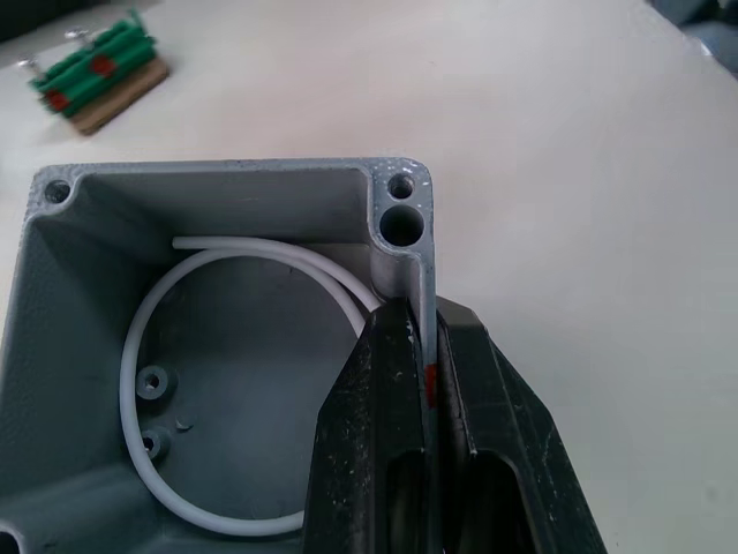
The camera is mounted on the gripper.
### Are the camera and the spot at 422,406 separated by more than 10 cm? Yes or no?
no

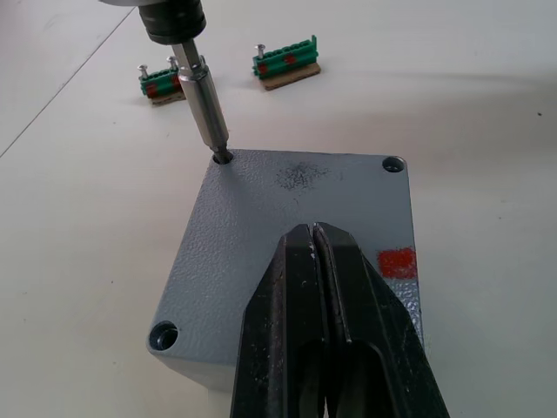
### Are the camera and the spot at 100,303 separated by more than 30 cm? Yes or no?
no

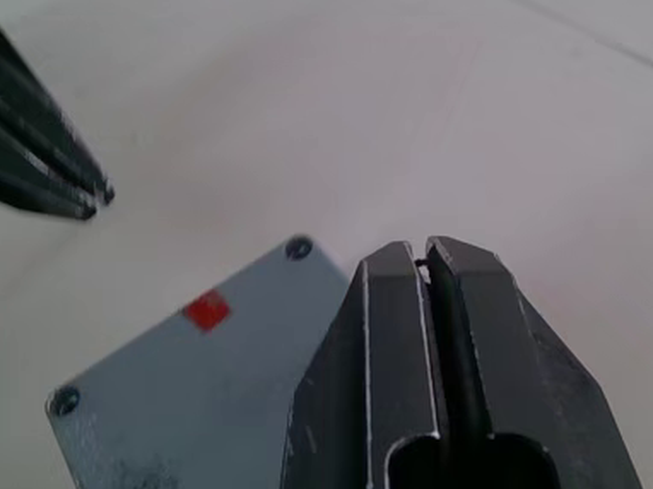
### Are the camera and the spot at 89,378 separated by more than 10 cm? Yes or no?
yes

